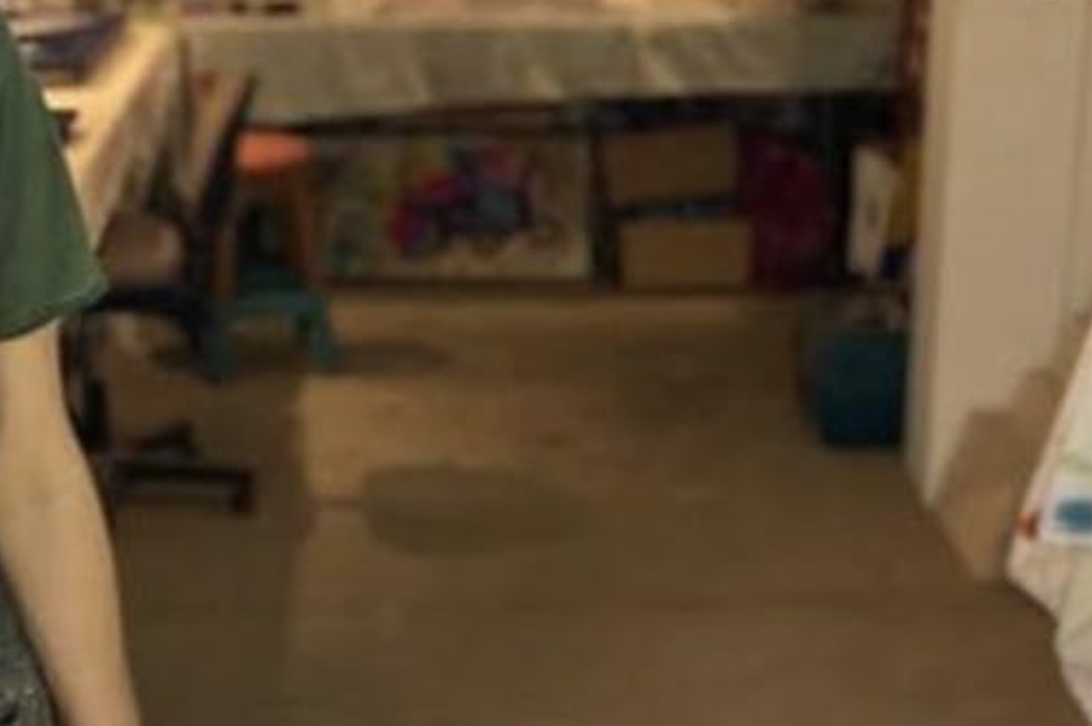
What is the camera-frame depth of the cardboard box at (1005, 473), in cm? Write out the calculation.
Edge pixels: (1048, 365), (978, 581)
Real size across the view ≈ 35.5 cm
Apparent size = √((1048 − 978)² + (581 − 365)²) = 227 px
Focal length ≈ 2490 px
Depth = focal length × real size ÷ apparent size = 2490 × 35.5 ÷ 227 = 389.4 cm
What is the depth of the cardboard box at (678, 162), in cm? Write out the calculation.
Edge pixels: (599, 173), (740, 159)
Real size across the view ≈ 30.8 cm
Apparent size = √((740 − 599)² + (173 − 159)²) = 142 px
Depth = focal length × real size ÷ apparent size = 2490 × 30.8 ÷ 142 = 540.1 cm
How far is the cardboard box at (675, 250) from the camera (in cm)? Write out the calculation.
Edge pixels: (615, 256), (752, 254)
Real size across the view ≈ 30.0 cm
Apparent size = √((752 − 615)² + (256 − 254)²) = 137 px
Depth = focal length × real size ÷ apparent size = 2490 × 30.0 ÷ 137 = 545.3 cm
